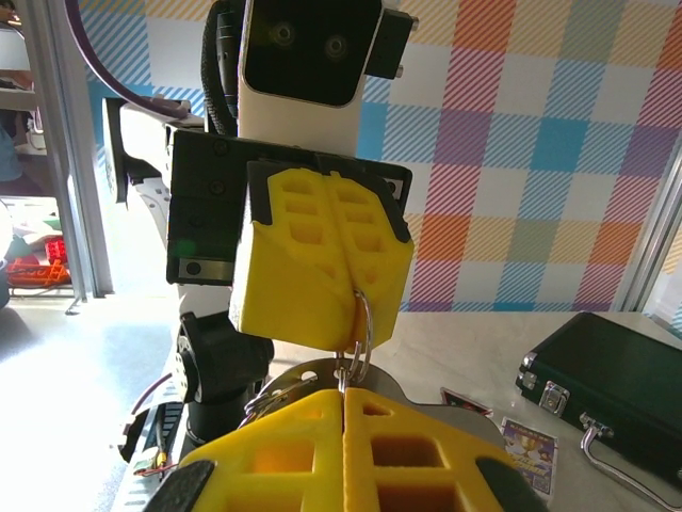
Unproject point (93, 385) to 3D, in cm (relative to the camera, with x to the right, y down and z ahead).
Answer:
(-29.7, 15.6, 50.7)

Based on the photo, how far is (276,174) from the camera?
138 mm

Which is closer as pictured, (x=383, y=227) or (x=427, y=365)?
(x=383, y=227)

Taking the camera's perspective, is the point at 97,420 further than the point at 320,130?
Yes

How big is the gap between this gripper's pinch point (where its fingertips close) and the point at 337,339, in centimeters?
1.8

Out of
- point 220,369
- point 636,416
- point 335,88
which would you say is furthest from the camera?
point 636,416

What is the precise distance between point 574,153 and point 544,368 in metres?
0.407

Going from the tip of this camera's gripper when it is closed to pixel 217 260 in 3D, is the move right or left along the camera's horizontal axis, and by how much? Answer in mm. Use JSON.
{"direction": "left", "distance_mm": 50}

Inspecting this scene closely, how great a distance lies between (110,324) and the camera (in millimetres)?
625

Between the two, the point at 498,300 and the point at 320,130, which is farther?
the point at 498,300

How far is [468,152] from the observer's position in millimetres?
690

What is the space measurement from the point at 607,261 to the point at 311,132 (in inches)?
33.45

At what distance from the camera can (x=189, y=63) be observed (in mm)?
590

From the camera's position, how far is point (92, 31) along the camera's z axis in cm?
56.0

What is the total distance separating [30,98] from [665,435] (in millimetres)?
971

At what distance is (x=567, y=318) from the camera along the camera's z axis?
754 millimetres

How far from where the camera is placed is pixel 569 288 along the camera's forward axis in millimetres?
833

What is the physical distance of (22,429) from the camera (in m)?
0.440

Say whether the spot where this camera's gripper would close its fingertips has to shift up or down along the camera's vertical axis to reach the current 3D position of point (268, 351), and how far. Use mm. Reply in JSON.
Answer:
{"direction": "down", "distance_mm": 56}

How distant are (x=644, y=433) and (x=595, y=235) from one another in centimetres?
44.7

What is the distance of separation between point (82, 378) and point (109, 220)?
0.257 m

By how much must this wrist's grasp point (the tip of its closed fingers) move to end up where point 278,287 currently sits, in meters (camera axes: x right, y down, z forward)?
(-0.016, -0.027, 0.015)

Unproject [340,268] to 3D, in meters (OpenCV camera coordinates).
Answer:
(0.001, 0.003, 0.108)

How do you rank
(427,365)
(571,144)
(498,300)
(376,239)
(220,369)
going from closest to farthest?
(376,239) < (220,369) < (427,365) < (571,144) < (498,300)

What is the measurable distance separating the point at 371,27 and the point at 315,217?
2.80 inches

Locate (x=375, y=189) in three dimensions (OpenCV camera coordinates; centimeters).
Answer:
(1.4, -2.4, 15.1)

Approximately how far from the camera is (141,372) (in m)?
0.536
